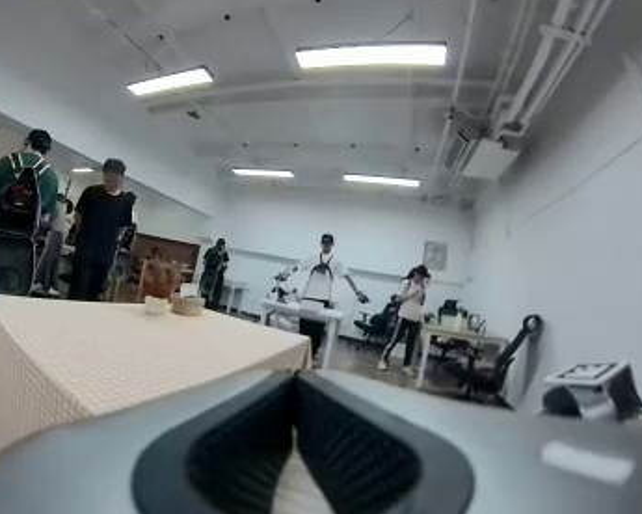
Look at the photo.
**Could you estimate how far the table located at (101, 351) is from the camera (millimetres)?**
Around 580 millimetres

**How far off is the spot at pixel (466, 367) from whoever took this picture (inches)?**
Around 103.1 inches

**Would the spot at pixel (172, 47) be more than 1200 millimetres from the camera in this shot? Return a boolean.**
True

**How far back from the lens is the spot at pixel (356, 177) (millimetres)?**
Around 4484 millimetres

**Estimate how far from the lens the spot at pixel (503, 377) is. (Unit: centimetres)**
Around 246.8 centimetres

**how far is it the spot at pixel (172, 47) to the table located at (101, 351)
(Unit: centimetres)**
Around 393.9 centimetres

